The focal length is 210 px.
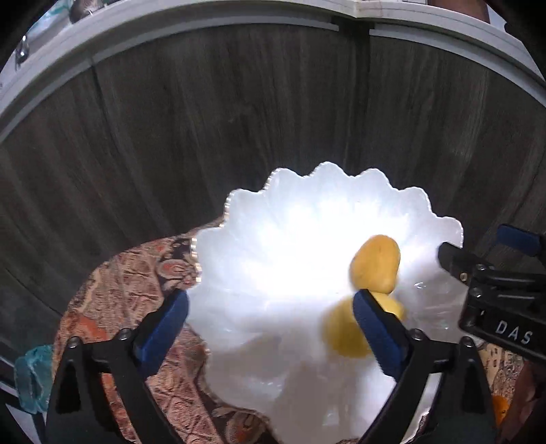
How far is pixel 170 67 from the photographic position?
7.39 inches

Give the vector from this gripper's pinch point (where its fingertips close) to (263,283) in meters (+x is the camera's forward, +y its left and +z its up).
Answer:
(0.070, 0.006, -0.015)

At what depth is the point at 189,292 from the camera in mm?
145

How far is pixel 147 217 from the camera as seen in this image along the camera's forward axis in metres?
0.316

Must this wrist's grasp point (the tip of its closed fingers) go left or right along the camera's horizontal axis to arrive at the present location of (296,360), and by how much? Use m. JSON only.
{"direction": "right", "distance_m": 0.023}

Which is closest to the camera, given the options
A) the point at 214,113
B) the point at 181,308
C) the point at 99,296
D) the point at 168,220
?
the point at 181,308

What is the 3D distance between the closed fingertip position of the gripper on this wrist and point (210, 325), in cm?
5.8

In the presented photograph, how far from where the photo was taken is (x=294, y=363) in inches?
6.11

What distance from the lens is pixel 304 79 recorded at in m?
0.287

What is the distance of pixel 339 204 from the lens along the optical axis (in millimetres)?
242

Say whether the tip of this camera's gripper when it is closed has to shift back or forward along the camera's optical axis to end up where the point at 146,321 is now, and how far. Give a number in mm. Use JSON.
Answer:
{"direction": "back", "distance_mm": 56}

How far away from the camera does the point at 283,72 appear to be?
0.265m

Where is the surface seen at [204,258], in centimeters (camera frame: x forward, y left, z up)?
(17.2, 5.6, -2.3)

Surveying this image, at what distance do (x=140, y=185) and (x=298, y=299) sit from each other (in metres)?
0.279

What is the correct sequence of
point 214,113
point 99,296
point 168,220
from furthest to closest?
point 168,220 > point 214,113 > point 99,296

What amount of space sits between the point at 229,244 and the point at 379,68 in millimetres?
393

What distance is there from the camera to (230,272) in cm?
18.7

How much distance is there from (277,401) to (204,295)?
0.099m

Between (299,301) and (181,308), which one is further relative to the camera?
(299,301)

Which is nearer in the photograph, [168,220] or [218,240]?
[218,240]

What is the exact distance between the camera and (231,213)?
0.205 metres

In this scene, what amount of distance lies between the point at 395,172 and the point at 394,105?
0.135 m

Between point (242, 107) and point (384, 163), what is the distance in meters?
0.295

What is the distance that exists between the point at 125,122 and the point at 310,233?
11.20 inches

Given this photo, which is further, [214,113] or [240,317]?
[214,113]

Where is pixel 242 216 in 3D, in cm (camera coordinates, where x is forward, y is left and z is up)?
(21.1, 2.8, 1.6)

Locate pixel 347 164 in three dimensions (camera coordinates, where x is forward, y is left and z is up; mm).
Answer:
(475, -191, 166)
